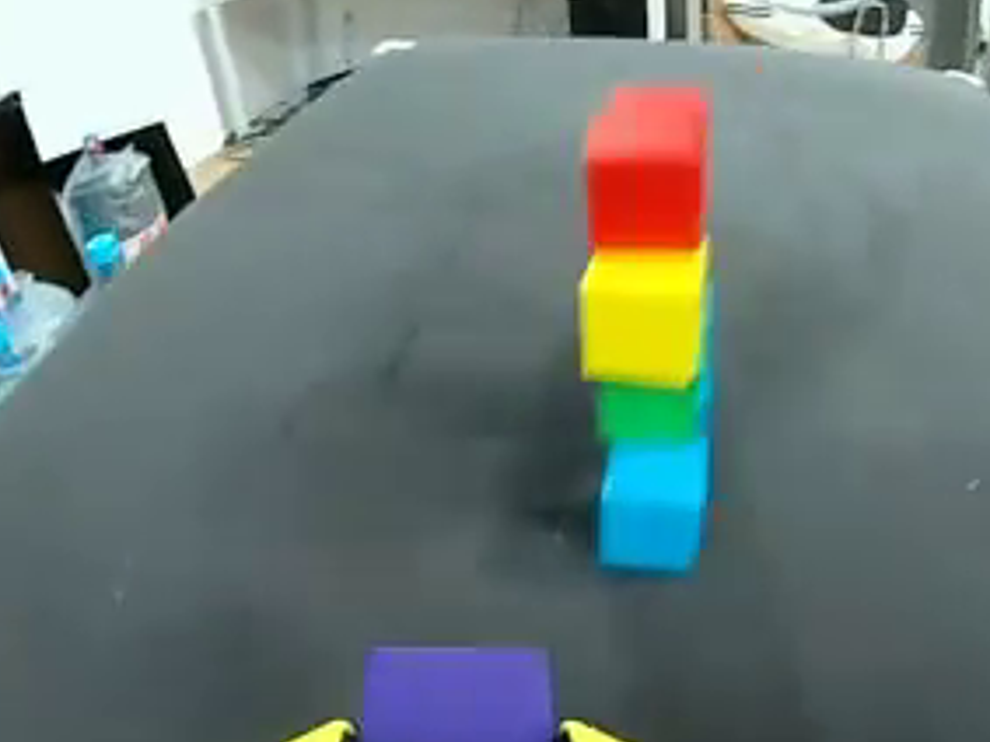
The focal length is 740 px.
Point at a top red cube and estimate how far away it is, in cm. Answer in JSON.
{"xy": [648, 138], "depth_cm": 18.5}
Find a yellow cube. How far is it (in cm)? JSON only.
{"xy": [641, 295], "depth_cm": 18.4}
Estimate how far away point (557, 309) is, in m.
0.337
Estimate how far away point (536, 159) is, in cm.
46.9
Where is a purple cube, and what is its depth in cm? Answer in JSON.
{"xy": [456, 733], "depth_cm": 10.4}
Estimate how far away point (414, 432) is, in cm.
28.9
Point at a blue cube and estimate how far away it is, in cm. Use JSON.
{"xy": [655, 481], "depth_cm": 21.3}
